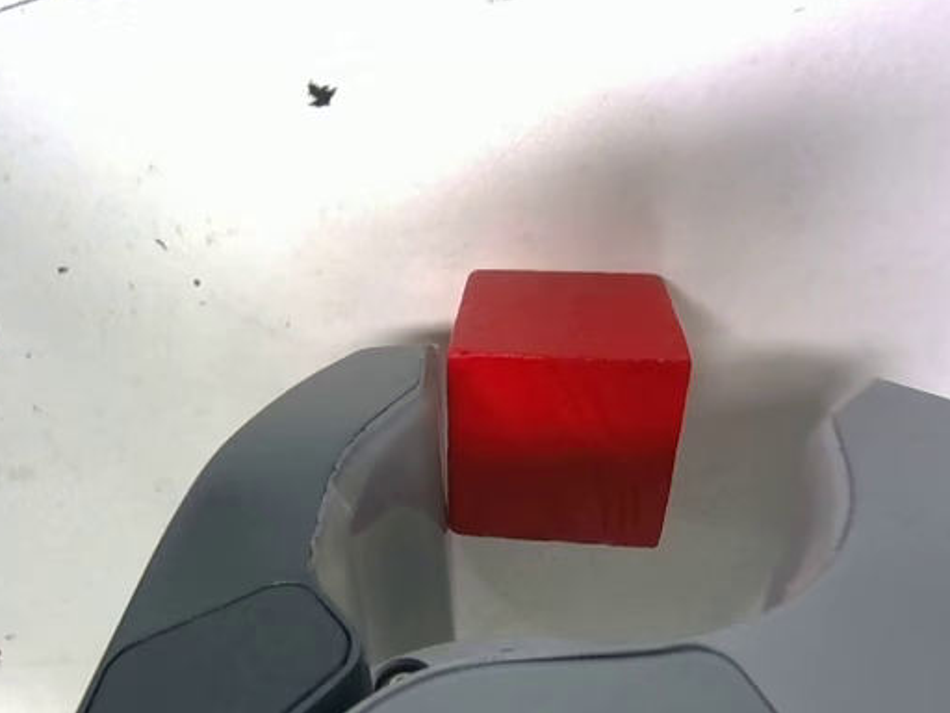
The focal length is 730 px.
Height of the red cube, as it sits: 4.4 cm.
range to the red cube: 11.9 cm.
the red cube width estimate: 3.9 cm.
